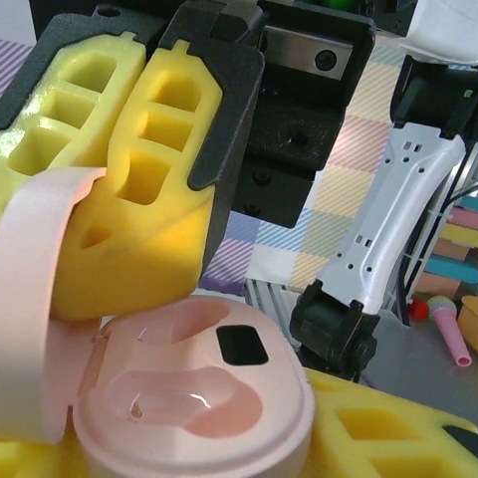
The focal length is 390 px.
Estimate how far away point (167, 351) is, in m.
0.070
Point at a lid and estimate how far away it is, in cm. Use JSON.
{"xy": [30, 358], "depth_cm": 4.6}
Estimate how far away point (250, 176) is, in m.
0.132
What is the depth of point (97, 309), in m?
0.076
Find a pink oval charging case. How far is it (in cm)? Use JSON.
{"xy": [189, 387], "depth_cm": 6.3}
